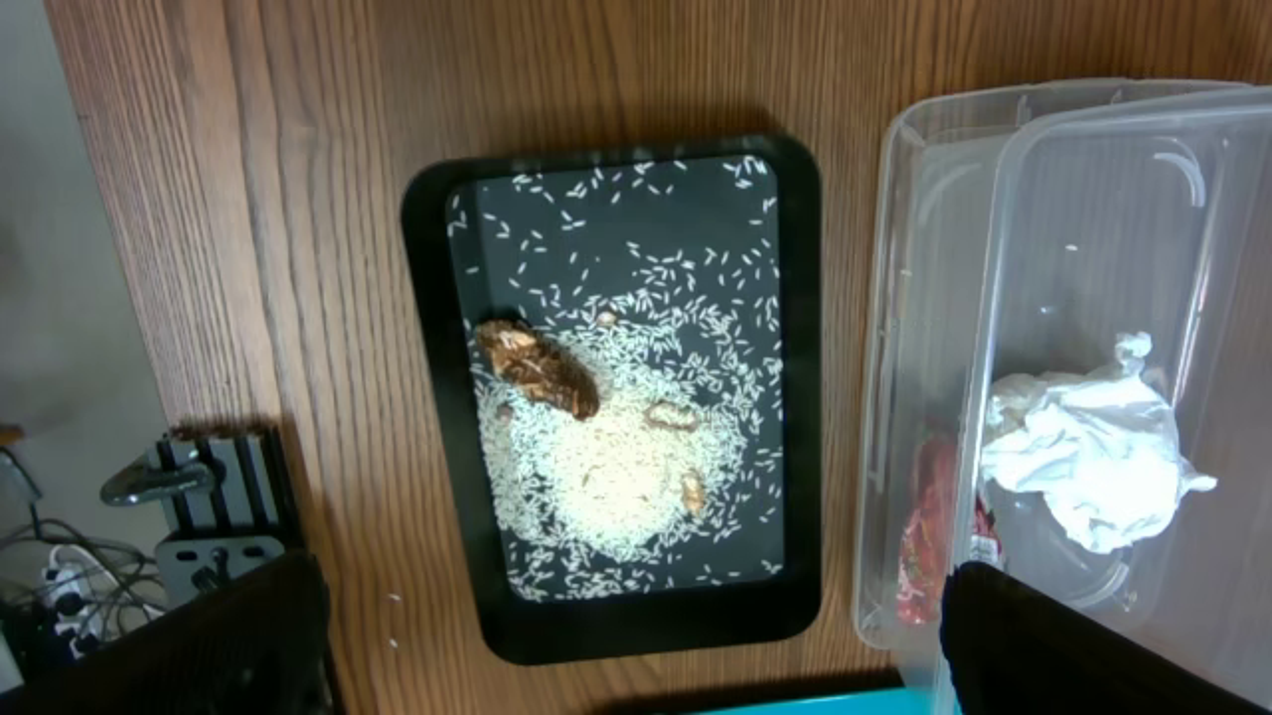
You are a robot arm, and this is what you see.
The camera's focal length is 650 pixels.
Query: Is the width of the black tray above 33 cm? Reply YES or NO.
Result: NO
